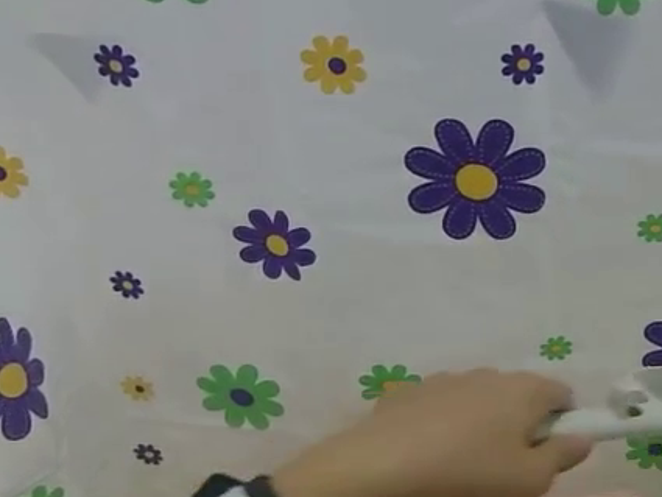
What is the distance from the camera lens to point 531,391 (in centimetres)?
34.3

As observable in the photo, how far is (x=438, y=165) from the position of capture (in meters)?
0.563

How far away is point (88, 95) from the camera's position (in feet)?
2.054

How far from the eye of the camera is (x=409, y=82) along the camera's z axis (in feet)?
1.801

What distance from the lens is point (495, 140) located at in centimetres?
54.4

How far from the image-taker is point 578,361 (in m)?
0.617

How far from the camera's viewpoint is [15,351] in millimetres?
683

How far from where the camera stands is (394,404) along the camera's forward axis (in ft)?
1.091

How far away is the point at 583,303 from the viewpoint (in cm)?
59.1
